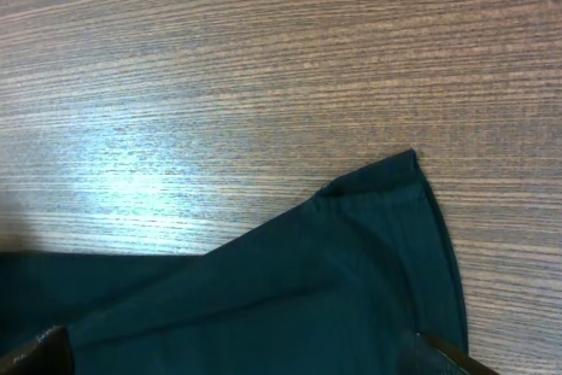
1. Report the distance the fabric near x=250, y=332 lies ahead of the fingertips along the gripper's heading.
About 0.083 metres
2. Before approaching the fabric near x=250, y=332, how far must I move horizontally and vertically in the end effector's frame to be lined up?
0.002 metres right, 0.071 metres down
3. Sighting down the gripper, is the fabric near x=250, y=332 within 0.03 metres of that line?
No
